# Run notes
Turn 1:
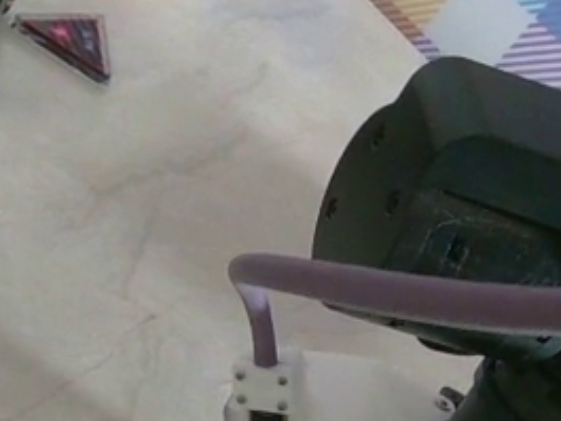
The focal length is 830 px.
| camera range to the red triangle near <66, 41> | 50.8 centimeters |
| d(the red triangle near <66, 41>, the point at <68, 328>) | 21.6 centimeters |
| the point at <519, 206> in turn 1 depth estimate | 19.5 centimeters |
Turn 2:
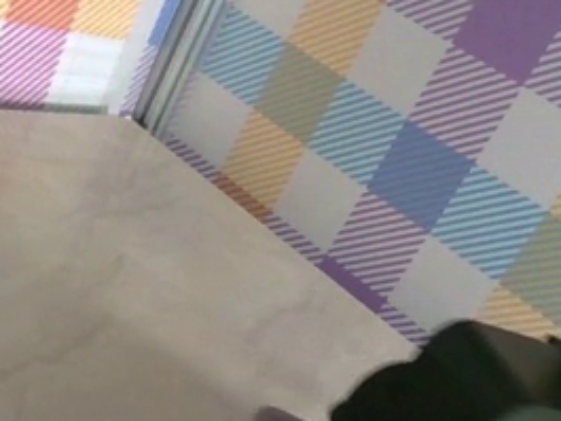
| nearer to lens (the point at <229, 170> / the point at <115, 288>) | the point at <115, 288> |
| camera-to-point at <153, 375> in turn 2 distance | 55.4 centimeters |
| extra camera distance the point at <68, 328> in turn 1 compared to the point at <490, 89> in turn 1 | 16.0 centimeters |
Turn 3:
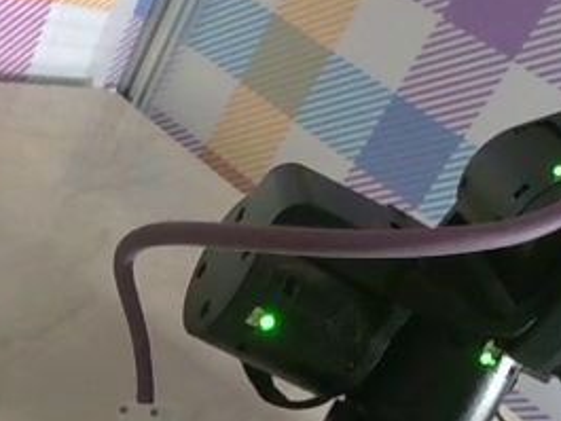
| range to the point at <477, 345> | 29.4 centimeters |
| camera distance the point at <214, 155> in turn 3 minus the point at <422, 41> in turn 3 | 13.9 centimeters |
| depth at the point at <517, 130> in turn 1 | 19.2 centimeters |
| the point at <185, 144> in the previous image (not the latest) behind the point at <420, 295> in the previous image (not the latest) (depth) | 15.8 centimeters |
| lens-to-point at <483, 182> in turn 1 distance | 19.1 centimeters |
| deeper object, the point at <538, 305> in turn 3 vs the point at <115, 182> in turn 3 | the point at <115, 182> in turn 3 |
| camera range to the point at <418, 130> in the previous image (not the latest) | 89.1 centimeters |
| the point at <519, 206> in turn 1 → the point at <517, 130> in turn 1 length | 1.7 centimeters |
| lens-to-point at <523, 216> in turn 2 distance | 83.5 centimeters |
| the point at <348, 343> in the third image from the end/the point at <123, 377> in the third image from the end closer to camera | the point at <123, 377> in the third image from the end |
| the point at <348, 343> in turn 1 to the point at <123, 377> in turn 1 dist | 14.4 centimeters |
